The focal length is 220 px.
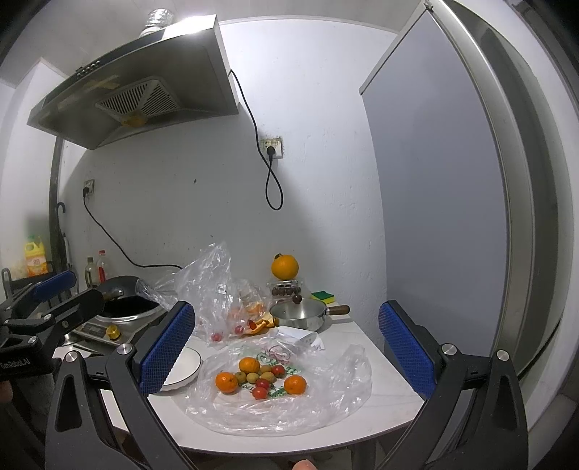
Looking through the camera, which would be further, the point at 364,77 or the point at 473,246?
the point at 364,77

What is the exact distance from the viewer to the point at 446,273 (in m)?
0.413

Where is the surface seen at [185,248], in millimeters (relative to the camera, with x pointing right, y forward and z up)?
(-428, 874, -53)

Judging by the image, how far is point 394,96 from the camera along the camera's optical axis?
19.34 inches

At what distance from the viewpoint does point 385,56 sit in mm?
452

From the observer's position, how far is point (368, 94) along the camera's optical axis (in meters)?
0.626

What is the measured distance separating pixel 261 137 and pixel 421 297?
0.837 m

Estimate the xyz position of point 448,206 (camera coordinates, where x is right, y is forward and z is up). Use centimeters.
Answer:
(35.4, 39.1, 6.6)

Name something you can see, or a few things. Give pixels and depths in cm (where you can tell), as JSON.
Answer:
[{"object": "fridge", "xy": [452, 217], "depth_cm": 38.2}, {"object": "flat clear plastic bag", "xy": [326, 401]}, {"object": "steel saucepan", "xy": [300, 315], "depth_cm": 62.0}, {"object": "big orange", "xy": [285, 266], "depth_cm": 76.2}, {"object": "empty white plate", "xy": [185, 365], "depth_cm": 42.3}]

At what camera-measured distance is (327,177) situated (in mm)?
895

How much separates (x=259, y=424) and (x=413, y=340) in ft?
1.047

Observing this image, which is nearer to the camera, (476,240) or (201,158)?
(476,240)

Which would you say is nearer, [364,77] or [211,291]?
[211,291]

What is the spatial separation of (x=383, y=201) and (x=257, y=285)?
575 millimetres

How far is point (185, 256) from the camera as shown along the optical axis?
0.875 m

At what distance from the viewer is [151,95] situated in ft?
2.039

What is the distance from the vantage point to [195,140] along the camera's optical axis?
0.863 meters

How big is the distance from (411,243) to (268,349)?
0.468 m
